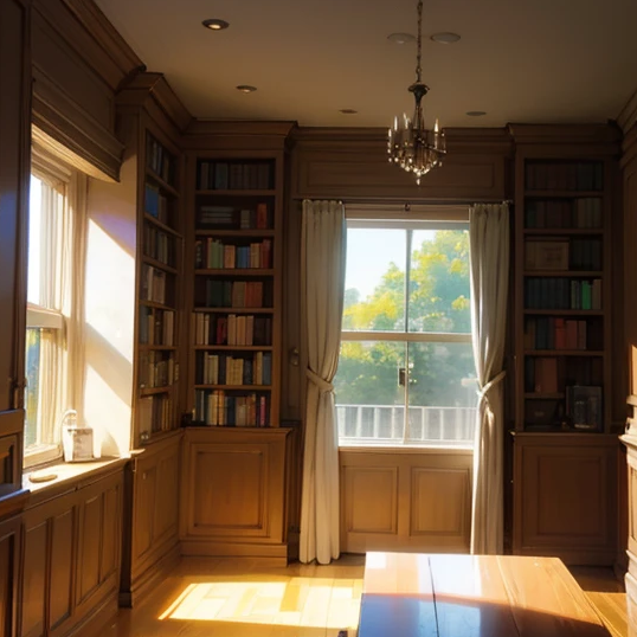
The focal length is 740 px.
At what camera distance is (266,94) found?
200 inches

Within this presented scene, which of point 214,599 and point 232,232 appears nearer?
point 214,599

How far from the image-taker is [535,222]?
18.4 ft

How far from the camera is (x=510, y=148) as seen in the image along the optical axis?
5708 mm

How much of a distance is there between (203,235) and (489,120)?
2326 millimetres

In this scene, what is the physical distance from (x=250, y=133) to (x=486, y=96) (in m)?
1.76

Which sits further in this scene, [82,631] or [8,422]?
[82,631]

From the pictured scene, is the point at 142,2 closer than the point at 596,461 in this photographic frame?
Yes

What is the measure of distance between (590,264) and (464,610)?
399cm

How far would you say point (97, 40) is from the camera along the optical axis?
4074mm

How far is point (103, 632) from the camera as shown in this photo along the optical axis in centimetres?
402

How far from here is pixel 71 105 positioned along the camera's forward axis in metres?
3.85

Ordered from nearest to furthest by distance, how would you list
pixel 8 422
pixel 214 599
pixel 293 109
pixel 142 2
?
pixel 8 422 < pixel 142 2 < pixel 214 599 < pixel 293 109

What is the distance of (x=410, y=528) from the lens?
5.60m

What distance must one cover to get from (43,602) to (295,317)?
9.73 ft

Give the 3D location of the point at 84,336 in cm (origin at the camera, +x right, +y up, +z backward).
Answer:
(-143, -11, -459)

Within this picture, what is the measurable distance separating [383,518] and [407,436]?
0.65m

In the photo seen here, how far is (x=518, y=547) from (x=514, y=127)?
10.2 feet

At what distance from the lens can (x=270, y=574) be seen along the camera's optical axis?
517 cm

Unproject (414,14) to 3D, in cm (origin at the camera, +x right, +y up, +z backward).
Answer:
(50, 156, -383)

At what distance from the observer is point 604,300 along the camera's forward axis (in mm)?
5446

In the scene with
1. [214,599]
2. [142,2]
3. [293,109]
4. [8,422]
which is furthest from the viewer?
[293,109]

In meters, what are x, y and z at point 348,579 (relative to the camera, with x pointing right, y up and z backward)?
(0.21, -1.79, -5.06)
